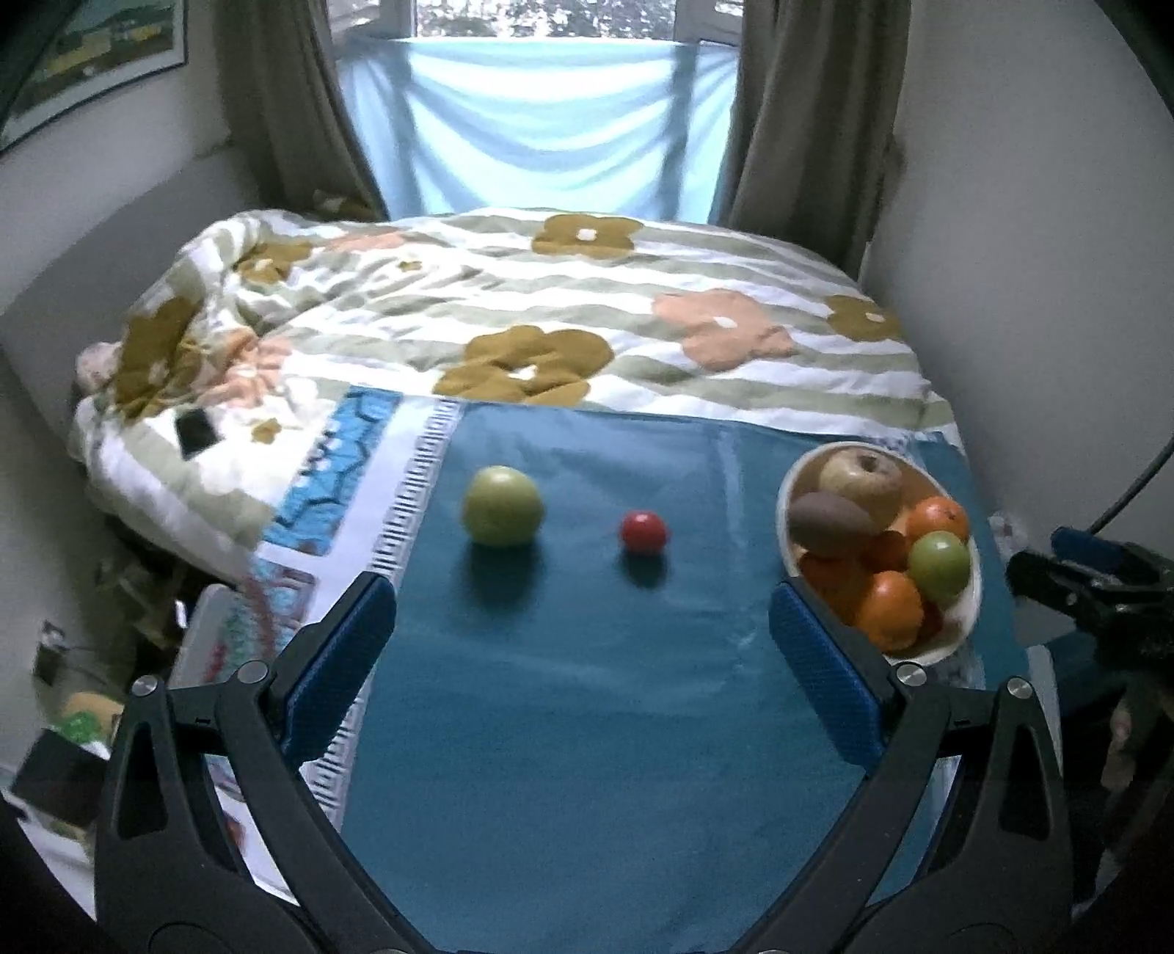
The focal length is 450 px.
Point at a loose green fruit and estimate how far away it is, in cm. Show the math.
Position in the image: (503, 507)
Edges: (462, 507), (544, 507)
Span in pixels = 544 - 462 = 82 px
True span ~ 5.3 cm
Distance from the camera = focal length * true span / span in pixels = 450 * 5.3 / 82 = 29.1 cm
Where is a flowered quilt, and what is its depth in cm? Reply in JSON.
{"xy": [558, 346], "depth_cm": 76.0}
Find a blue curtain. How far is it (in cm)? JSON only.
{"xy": [544, 125], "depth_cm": 119.7}
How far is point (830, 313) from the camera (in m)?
0.907
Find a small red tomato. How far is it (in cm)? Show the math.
Position in the image: (644, 531)
Edges: (619, 533), (668, 533)
Span in pixels = 668 - 619 = 49 px
True span ~ 3.3 cm
Distance from the camera = focal length * true span / span in pixels = 450 * 3.3 / 49 = 30.3 cm
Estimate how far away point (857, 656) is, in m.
0.070
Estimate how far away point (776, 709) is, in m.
0.230
